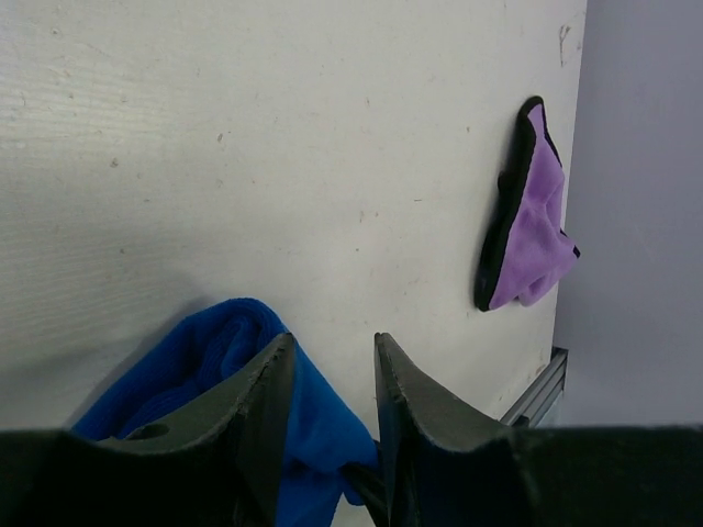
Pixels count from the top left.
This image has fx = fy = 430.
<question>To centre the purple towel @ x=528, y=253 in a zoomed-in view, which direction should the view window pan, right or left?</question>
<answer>right</answer>
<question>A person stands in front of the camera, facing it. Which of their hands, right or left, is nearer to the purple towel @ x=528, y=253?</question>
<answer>left</answer>
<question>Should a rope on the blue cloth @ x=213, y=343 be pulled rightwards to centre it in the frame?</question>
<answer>yes</answer>
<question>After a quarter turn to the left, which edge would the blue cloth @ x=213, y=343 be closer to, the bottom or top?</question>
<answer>bottom</answer>
